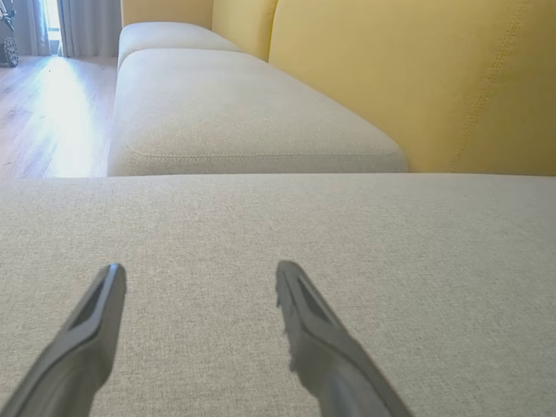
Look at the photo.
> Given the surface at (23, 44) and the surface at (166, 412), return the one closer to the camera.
Closer: the surface at (166, 412)
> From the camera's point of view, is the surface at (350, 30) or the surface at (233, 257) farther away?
The surface at (350, 30).
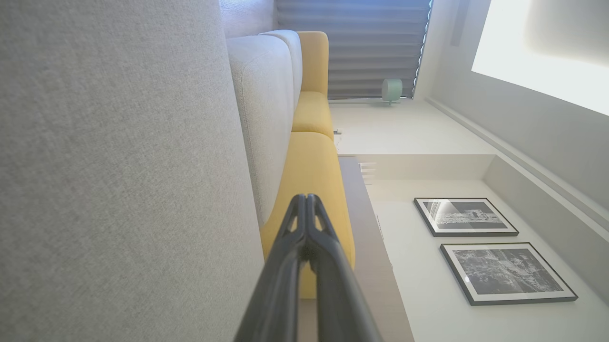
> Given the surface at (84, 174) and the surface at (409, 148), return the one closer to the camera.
Closer: the surface at (84, 174)
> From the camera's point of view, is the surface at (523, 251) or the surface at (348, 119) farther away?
The surface at (348, 119).
